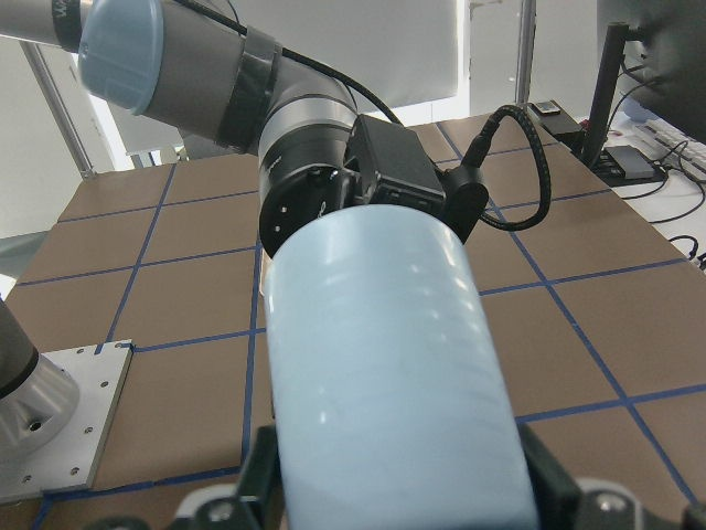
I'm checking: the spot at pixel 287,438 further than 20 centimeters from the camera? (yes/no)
no
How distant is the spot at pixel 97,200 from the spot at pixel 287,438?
128.5 centimeters
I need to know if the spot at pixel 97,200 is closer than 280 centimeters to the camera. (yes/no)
yes
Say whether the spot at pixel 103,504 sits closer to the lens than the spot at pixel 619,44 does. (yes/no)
yes
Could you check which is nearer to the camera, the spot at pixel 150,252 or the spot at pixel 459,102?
the spot at pixel 150,252
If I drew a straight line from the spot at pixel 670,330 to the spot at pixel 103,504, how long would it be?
76.9 centimeters
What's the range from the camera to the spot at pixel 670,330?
71.1 centimeters
